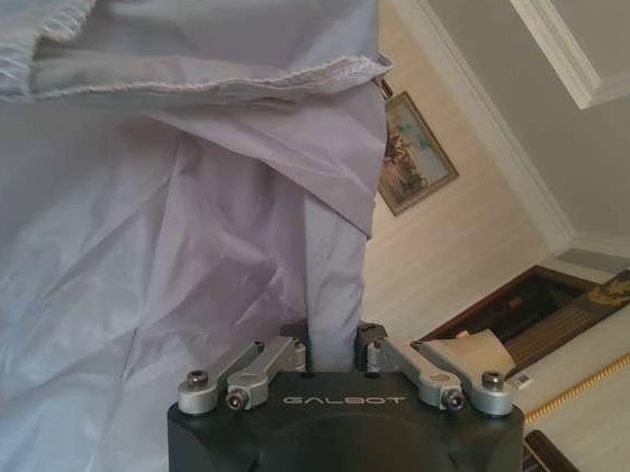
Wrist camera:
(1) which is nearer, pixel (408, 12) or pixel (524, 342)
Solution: pixel (524, 342)
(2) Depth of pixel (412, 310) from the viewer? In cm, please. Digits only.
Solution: 369
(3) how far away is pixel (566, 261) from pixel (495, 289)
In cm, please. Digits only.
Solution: 57
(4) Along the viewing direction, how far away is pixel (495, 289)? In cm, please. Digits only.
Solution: 366
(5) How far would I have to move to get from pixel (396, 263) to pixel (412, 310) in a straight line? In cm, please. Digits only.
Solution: 42
